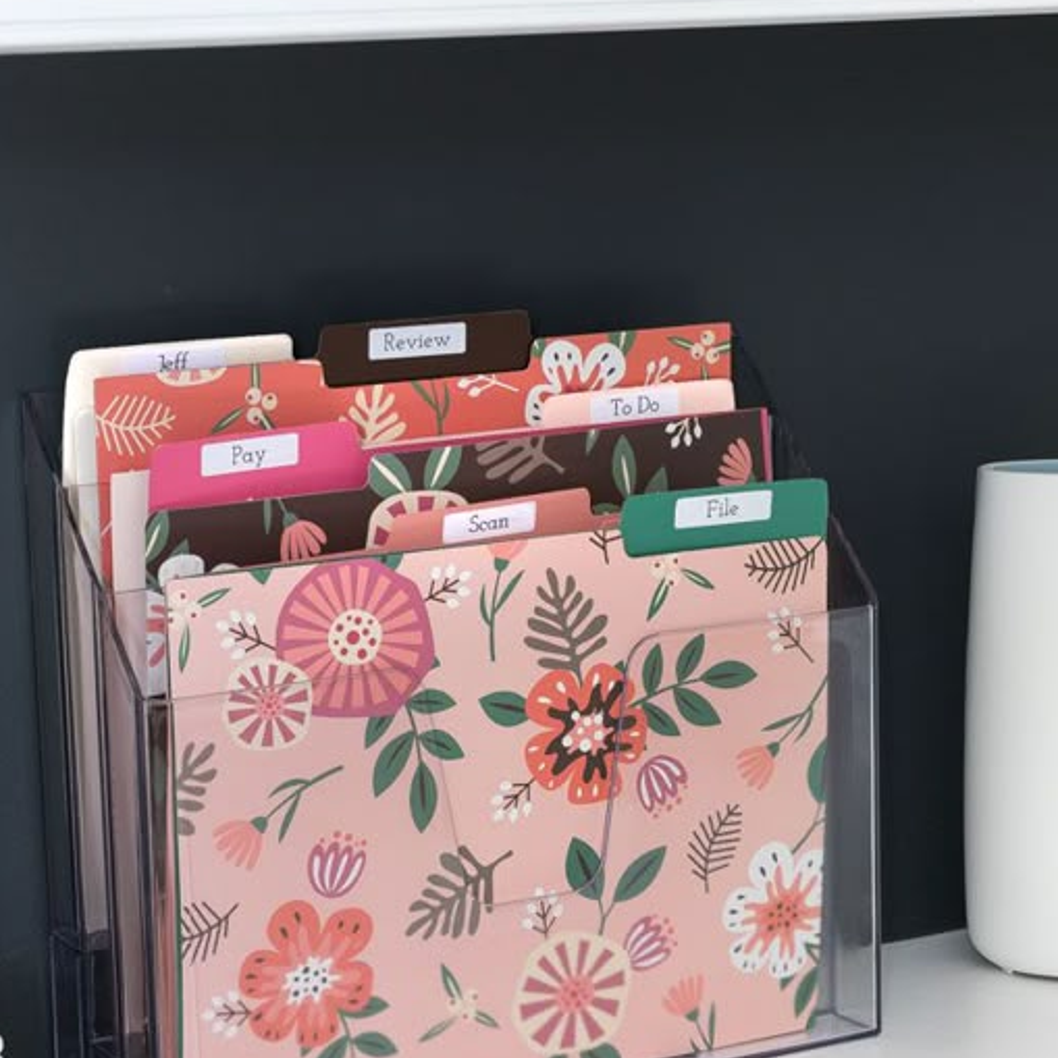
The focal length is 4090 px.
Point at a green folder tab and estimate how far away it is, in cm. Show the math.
Location: (724, 516)
Endpoints: (622, 531), (826, 504)
Apparent size = √((826 - 622)² + (531 - 504)²) = 206 px
True size ≈ 8.8 cm
Distance = focal length · true size / apparent size = 4090 · 8.8 / 206 = 174.7 cm
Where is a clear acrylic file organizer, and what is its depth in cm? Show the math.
Location: (445, 820)
Endpoints: (53, 882), (871, 757)
Apparent size = √((871 - 53)² + (882 - 757)²) = 827 px
True size ≈ 34.6 cm
Distance = focal length · true size / apparent size = 4090 · 34.6 / 827 = 171.1 cm
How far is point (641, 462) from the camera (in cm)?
176.9
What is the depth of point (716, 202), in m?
1.925
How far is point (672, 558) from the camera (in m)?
1.732
